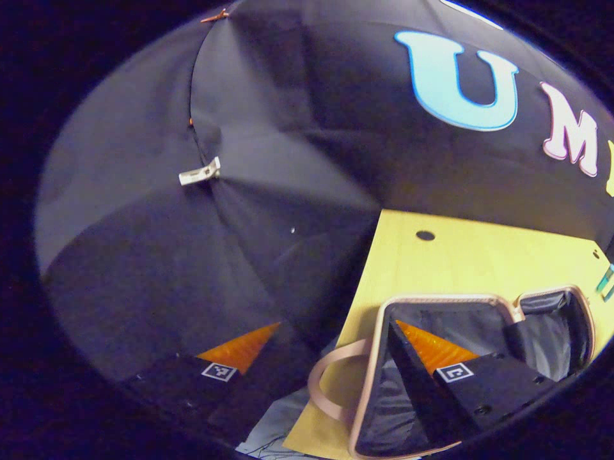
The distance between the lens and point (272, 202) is 19.1 inches.
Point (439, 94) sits 10.4 inches from the camera.
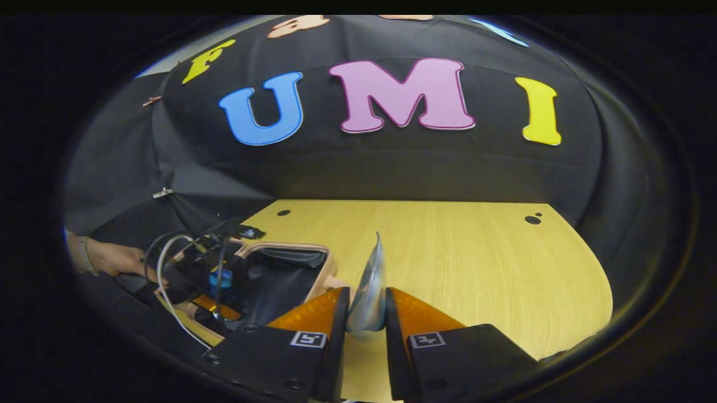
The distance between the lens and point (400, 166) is 23.5 inches.
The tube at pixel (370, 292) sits 4.4 inches from the camera.
